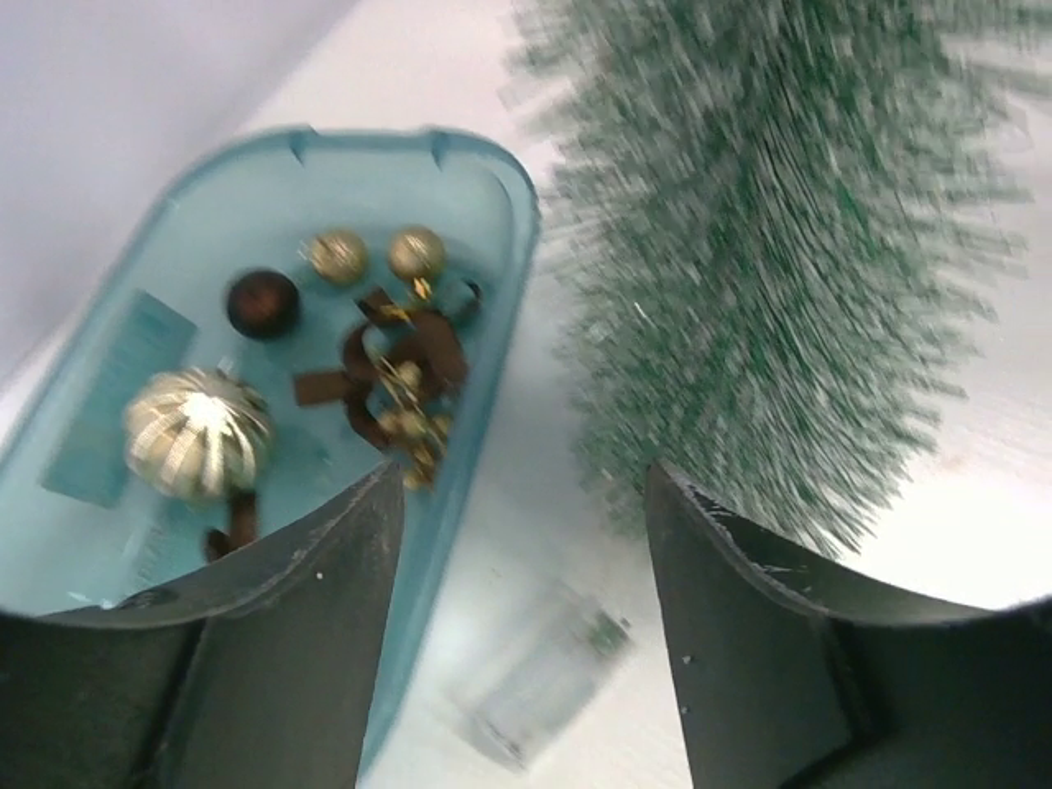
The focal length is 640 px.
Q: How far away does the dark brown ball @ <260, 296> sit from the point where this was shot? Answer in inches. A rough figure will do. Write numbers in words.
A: sixteen inches
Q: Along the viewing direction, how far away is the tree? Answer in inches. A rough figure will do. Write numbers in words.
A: six inches
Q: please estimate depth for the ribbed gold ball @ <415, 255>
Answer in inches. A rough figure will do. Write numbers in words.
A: sixteen inches
